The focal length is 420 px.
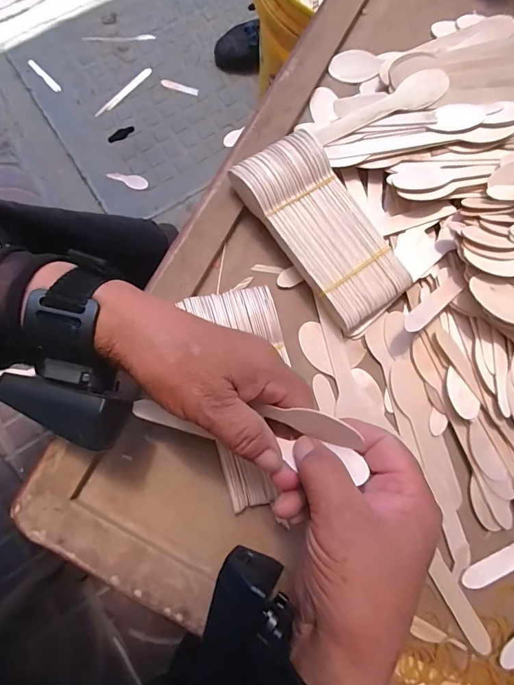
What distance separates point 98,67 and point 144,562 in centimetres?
96.6

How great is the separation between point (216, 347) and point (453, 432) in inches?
8.90

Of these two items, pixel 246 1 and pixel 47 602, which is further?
pixel 246 1

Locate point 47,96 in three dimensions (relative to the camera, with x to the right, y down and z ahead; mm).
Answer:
(-436, -512, 828)

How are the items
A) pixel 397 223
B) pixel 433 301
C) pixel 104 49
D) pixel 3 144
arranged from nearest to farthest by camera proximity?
pixel 433 301
pixel 397 223
pixel 3 144
pixel 104 49

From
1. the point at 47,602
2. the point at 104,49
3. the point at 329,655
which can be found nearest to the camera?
the point at 329,655

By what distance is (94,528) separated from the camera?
0.986 feet

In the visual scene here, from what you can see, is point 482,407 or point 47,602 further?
point 47,602

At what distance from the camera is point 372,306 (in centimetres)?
33.1

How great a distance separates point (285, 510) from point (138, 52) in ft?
3.205

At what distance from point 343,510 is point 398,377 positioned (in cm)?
16.8

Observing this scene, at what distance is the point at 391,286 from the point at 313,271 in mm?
63

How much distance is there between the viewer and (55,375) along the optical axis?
0.227 meters

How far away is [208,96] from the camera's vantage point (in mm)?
857

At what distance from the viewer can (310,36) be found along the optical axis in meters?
0.373

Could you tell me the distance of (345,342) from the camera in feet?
1.141

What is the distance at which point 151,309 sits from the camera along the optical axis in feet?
0.712

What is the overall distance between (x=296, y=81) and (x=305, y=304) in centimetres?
20.6

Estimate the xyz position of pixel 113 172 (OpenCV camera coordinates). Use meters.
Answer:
(-0.286, -0.338, 0.807)

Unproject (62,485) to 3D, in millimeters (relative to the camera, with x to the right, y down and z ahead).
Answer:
(-137, 100, 299)

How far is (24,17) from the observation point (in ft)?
2.829

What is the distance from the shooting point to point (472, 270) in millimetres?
326

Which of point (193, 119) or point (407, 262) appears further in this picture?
point (193, 119)
